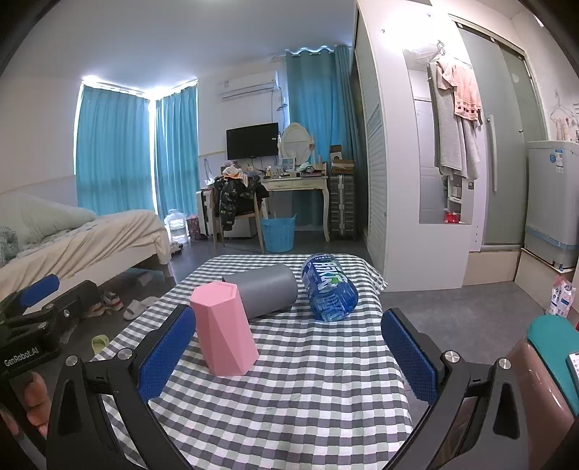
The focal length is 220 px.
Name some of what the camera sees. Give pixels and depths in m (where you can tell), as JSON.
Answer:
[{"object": "grey cup", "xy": [266, 294], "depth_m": 0.306}, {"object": "blue water bottle", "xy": [329, 291]}, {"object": "pink faceted cup", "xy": [224, 327], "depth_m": 0.197}, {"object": "checkered table", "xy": [311, 379], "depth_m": 0.200}]

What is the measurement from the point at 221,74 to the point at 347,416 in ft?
12.358

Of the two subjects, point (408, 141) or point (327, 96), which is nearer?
point (408, 141)

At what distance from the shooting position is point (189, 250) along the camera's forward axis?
8.050ft

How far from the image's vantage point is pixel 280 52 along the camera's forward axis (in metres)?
2.222

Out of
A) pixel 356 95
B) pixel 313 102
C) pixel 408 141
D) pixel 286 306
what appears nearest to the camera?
pixel 286 306

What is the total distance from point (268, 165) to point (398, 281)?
7.171 ft

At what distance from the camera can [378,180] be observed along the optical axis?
1.428 metres

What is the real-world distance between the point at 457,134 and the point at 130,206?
3.943 metres

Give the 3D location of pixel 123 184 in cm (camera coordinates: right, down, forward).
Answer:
(-253.4, -89.8, 263.5)

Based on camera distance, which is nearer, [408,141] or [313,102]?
[408,141]

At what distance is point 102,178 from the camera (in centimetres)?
222.4

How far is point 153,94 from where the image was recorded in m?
2.765

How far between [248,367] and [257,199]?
6.468ft

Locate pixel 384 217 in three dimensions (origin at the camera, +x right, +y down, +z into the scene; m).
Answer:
(0.567, -0.151, 1.239)

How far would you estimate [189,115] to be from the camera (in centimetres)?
294.0

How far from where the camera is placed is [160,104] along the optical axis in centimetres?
296.5

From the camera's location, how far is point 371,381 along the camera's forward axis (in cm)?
18.6
